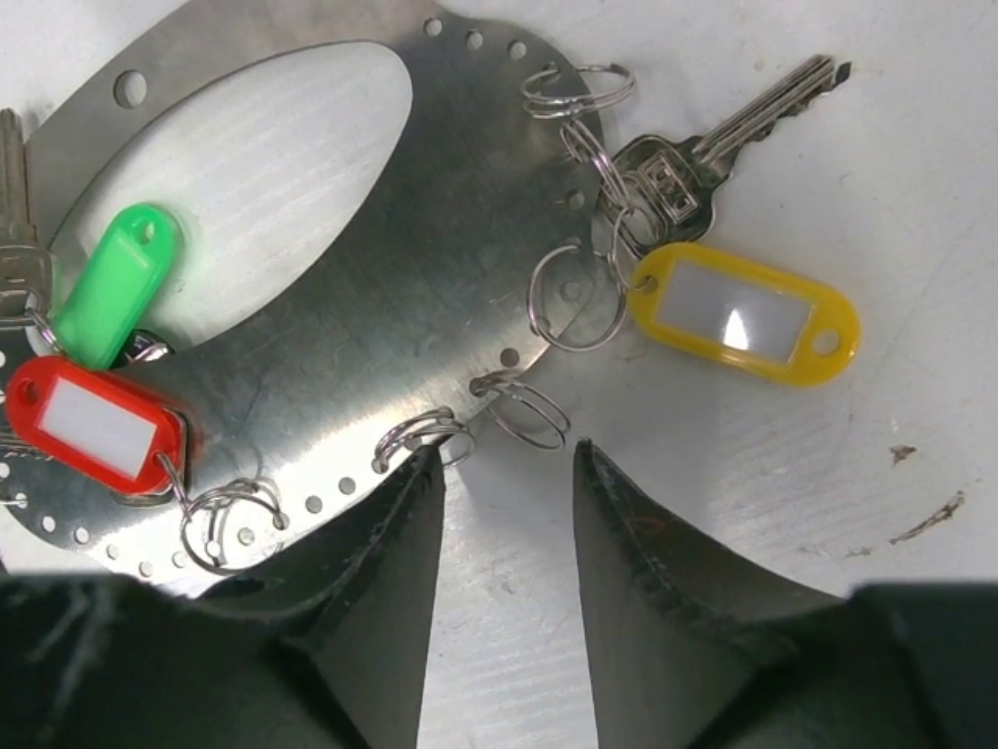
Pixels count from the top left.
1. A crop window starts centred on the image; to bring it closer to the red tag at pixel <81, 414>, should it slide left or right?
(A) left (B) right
(A)
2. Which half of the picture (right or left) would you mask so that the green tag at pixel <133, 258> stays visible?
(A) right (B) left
(A)
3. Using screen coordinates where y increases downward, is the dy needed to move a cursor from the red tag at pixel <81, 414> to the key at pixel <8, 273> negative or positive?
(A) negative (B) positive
(A)
